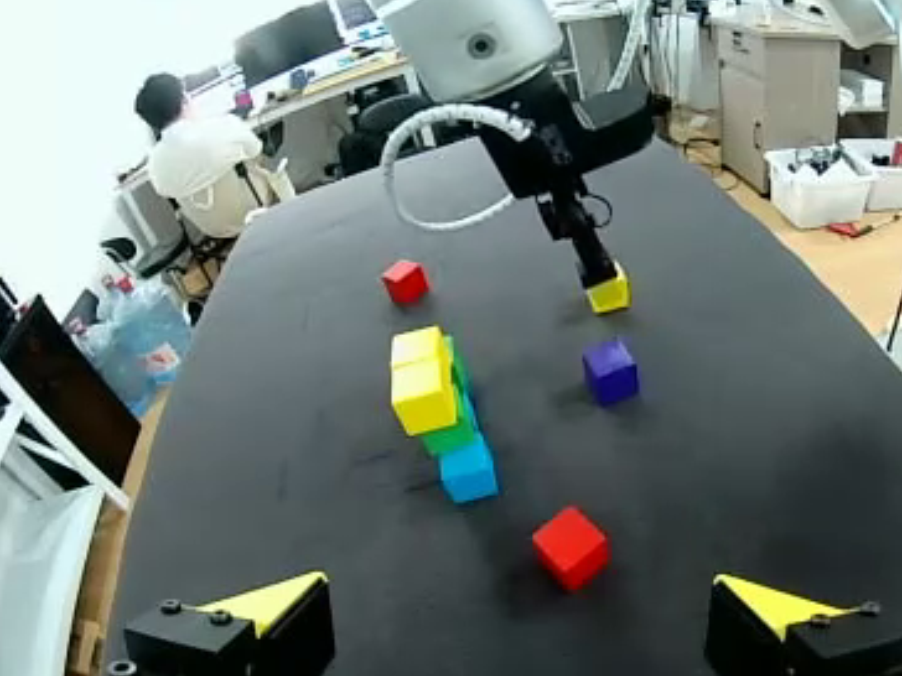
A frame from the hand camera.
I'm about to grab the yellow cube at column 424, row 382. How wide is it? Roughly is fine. 4 cm.
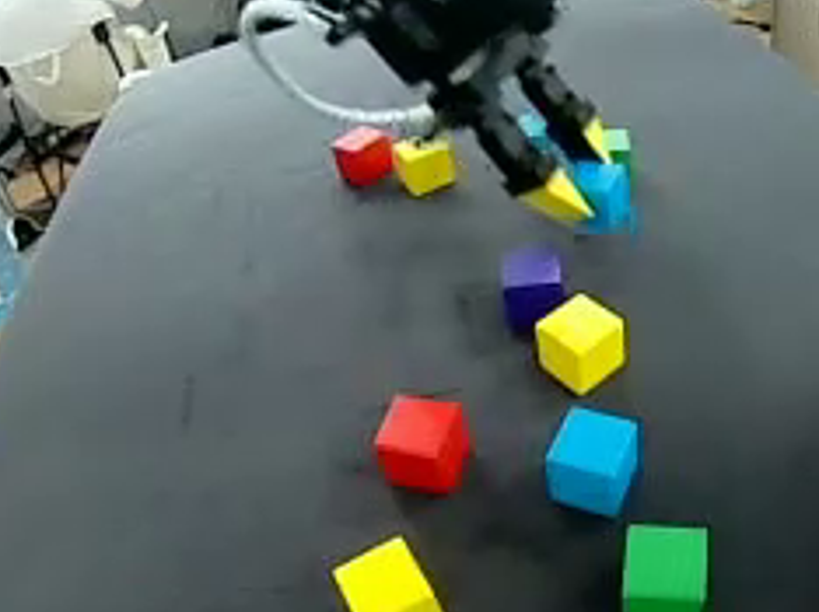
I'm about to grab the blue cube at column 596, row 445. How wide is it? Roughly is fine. 4 cm.
